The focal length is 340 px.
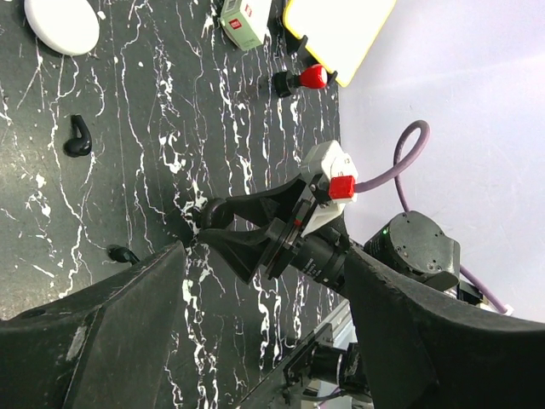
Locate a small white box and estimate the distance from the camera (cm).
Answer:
(244, 21), 40.3 cm

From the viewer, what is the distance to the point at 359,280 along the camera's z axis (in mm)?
124

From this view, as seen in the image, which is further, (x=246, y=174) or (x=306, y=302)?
(x=306, y=302)

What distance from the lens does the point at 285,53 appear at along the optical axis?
1.854ft

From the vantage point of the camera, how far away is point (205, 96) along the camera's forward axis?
394mm

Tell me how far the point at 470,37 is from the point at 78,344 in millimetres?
846

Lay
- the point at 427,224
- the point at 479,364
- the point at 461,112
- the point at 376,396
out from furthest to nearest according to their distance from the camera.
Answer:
the point at 461,112 > the point at 427,224 > the point at 376,396 > the point at 479,364

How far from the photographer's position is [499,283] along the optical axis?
0.686 meters

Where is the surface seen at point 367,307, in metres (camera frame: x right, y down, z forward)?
(0.035, 0.035, 0.115)

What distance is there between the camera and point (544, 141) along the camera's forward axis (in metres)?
0.626

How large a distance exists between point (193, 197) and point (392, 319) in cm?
30.9

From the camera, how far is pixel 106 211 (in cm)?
28.6

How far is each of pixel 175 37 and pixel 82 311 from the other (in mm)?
352

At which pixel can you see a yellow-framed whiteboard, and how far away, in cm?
(336, 30), 61.0 cm

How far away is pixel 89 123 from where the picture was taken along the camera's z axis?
10.79 inches

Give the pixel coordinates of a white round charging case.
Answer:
(61, 24)

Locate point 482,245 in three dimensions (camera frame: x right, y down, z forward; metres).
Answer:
(0.455, 0.082, 0.696)

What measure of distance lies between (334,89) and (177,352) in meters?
0.639

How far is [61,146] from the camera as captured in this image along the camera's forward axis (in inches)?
10.01

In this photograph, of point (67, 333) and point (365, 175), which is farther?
point (365, 175)
